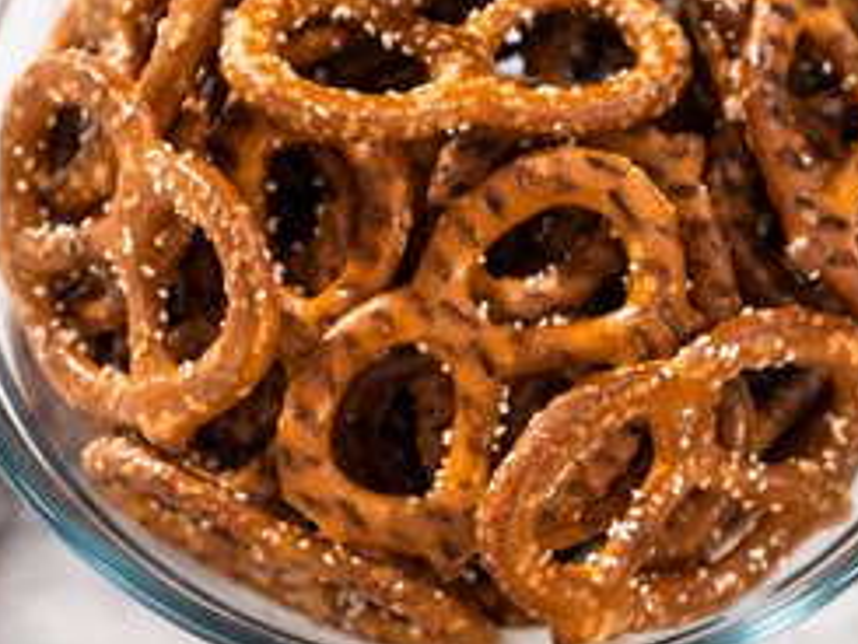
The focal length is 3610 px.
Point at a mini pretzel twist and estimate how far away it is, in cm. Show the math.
Position in the image: (450, 50)
Edge pixels: (222, 47), (688, 54)
Size in the image = √((688 - 222)² + (54 - 47)²) = 466 px
Real size ≈ 5.9 cm
Depth = focal length · real size / size in the image = 3610 · 5.9 / 466 = 45.7 cm
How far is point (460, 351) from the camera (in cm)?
45.6
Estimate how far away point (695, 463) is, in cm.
45.9
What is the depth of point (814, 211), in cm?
45.9
